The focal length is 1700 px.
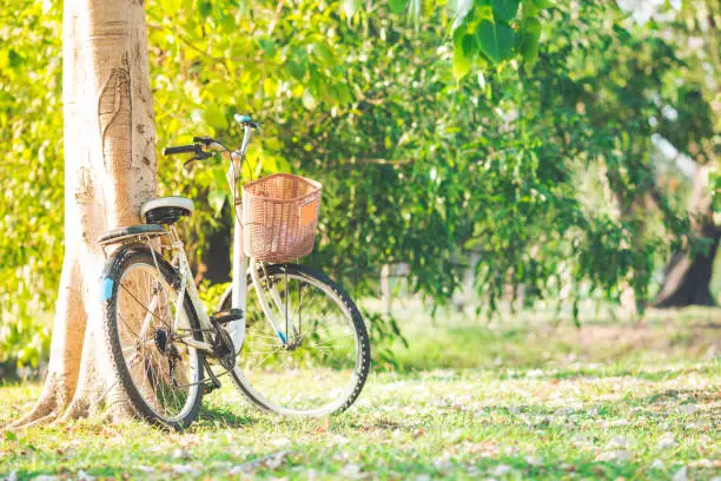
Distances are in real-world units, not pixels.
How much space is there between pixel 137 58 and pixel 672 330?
793 inches

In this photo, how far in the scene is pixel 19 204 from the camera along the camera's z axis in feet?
50.7

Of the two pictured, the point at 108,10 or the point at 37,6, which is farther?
the point at 37,6

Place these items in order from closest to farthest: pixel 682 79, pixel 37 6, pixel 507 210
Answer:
pixel 37 6 < pixel 507 210 < pixel 682 79

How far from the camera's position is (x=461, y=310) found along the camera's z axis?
117ft

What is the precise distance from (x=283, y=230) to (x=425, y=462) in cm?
213

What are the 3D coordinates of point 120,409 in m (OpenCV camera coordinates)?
(-1.25, 0.88, 8.84)

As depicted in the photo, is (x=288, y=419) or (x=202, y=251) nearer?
(x=288, y=419)

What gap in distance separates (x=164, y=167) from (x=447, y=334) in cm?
1538

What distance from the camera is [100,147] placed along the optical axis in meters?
9.20

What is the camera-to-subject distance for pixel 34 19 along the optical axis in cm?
1448

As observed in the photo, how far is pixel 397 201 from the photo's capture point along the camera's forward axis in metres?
16.3

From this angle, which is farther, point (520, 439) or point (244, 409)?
point (244, 409)

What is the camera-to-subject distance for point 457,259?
19.4 meters

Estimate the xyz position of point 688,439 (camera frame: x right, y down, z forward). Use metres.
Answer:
(1.57, 0.95, 8.12)

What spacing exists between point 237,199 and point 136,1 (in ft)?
4.17

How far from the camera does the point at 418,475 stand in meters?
6.44

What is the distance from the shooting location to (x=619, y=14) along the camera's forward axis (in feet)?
57.3

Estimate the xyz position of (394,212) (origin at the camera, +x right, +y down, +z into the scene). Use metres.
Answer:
(0.33, -0.27, 16.50)

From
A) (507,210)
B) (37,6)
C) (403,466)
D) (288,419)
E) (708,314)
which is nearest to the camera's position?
(403,466)

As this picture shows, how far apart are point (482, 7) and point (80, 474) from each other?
2448mm

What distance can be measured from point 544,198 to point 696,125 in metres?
11.2

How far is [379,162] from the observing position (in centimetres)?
1598
